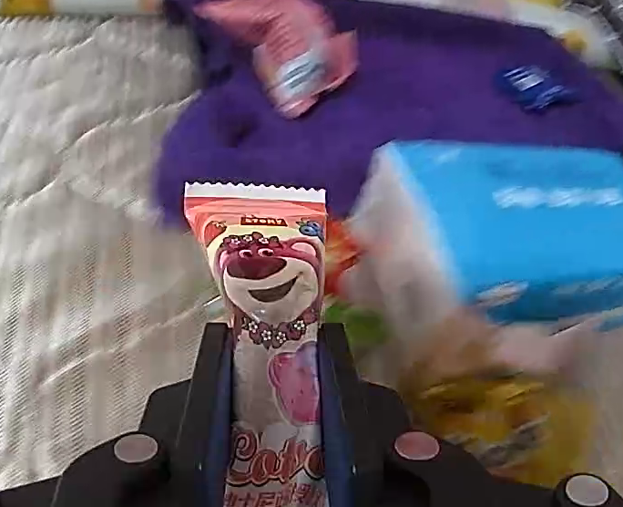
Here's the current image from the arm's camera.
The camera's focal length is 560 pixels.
**Question:** closer one? the purple blanket at pixel <427, 102> / the pink bear-print snack packet at pixel <272, 385>
**Answer:** The pink bear-print snack packet

**Question:** Looking at this photo, what's the depth of the spot at pixel <7, 447>? (Unit: cm)
**Answer:** 17.3 cm

**Question:** Find the depth of the blue tissue pack at pixel <527, 230>. (Unit: cm)
**Answer:** 22.0 cm

**Question:** Work out how far the spot at pixel <37, 108> is from the camera's viewpoint. (Unit: cm)
**Answer:** 29.9 cm

**Question:** From this vantage point, how far off is the spot at pixel <279, 359>? (Unit: cm)
**Answer:** 11.0 cm

